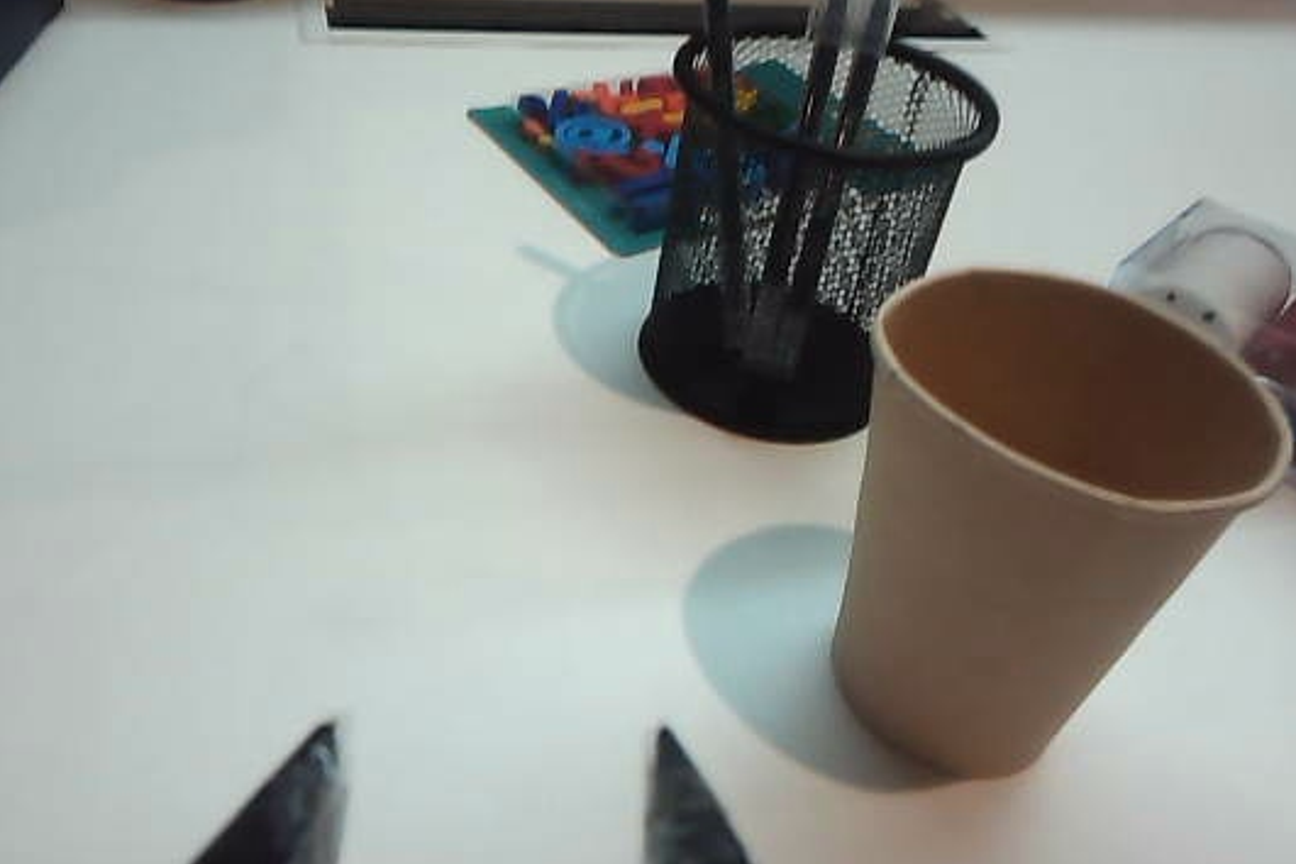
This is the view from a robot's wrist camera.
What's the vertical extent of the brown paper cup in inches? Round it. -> It stands 4 inches high.
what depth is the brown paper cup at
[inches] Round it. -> It's about 10 inches away.
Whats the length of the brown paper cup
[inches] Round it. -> It's 4 inches long.
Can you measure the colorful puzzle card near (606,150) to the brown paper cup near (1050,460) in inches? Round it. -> I get 10 inches.
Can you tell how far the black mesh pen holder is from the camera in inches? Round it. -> Estimated at 12 inches.
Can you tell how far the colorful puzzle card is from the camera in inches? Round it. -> Estimated at 18 inches.
